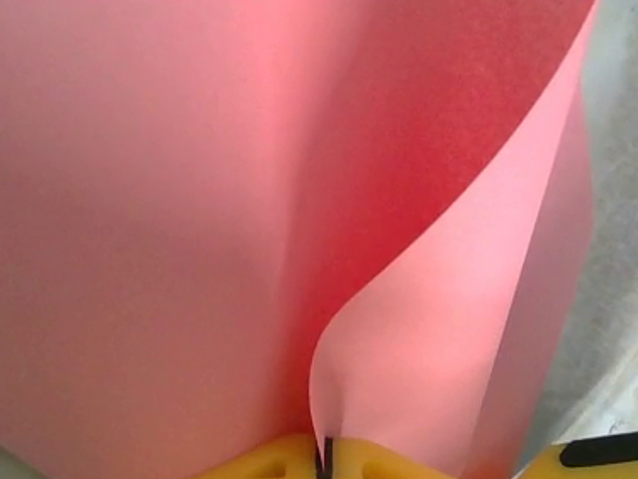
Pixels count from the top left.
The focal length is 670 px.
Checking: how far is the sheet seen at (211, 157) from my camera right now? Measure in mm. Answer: About 66 millimetres.
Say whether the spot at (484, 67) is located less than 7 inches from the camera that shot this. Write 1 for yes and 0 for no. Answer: 1
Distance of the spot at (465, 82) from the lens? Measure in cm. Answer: About 9.3 centimetres.
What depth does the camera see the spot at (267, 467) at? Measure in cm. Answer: About 8.1 centimetres.
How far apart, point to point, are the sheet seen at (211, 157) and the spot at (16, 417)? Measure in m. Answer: About 0.030 metres.
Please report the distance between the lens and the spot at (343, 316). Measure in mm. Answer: About 90 millimetres.
